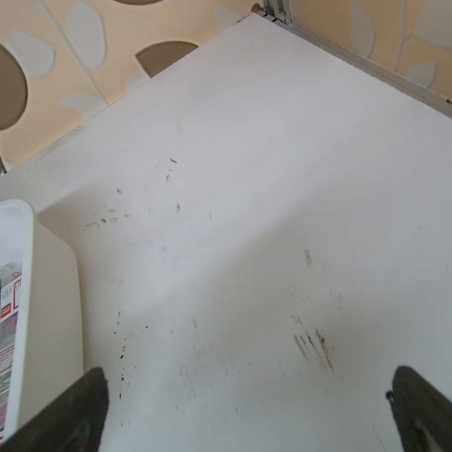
**How far is the white storage box at column 2, row 236 in front of your fingers, counting only the direction they point in inches? Reply in plain English.**
For the fingertips to be even with the white storage box at column 2, row 236, the arm must advance 7.4 inches.

**Where is the white storage box at column 2, row 236 left-right relative to the gripper fingers, and how far in inches? Reply in plain English.**
The side-to-side move that centers the gripper on the white storage box at column 2, row 236 is 9.8 inches to the left.

